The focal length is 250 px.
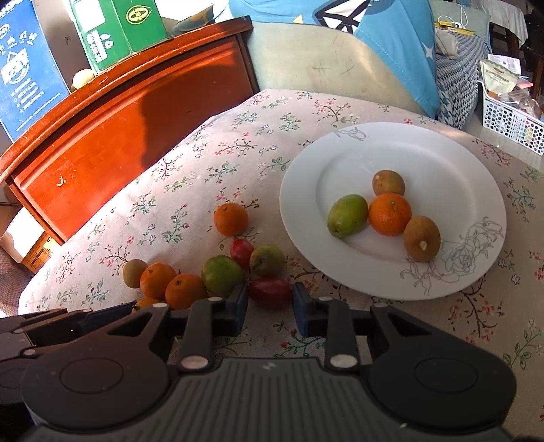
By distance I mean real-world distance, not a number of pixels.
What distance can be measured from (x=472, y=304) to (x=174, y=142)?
0.436m

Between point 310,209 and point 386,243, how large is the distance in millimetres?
67

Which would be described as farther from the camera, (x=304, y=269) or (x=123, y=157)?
(x=123, y=157)

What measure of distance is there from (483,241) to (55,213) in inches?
19.82

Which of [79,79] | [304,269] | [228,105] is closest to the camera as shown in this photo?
[304,269]

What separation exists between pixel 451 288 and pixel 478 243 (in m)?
0.050

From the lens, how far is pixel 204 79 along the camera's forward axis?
0.365 metres

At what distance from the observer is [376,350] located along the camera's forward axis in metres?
0.071

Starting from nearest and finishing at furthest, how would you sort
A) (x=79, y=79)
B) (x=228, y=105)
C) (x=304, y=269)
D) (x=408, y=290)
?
(x=408, y=290) < (x=304, y=269) < (x=79, y=79) < (x=228, y=105)

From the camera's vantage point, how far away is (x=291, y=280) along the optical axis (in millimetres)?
181

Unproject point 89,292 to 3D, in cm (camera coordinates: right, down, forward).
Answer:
(-19.6, 7.0, 22.1)

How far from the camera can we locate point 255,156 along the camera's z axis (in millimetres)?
298

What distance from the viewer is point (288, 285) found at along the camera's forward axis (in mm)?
165

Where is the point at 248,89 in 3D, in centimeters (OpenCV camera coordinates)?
(-3.7, -26.7, 43.6)

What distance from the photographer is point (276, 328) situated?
0.159 meters

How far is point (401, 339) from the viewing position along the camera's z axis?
6.2 cm

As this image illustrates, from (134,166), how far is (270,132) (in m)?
0.217

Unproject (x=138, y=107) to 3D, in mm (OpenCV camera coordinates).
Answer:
(-193, -181, 313)

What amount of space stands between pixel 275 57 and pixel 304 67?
0.065 metres

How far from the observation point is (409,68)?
9.12 inches

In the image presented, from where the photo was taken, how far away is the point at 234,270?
17.2 centimetres

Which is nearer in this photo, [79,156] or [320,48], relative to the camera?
[79,156]
